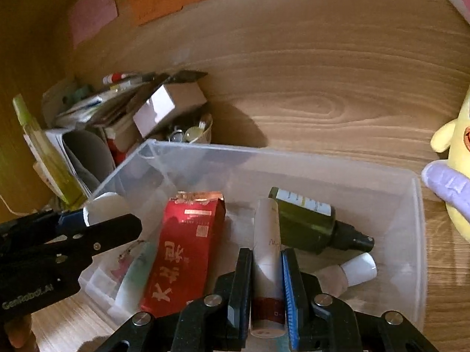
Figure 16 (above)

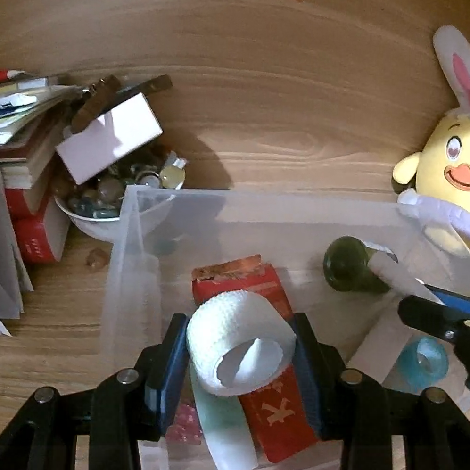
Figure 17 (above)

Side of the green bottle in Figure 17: right.
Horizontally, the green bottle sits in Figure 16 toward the right.
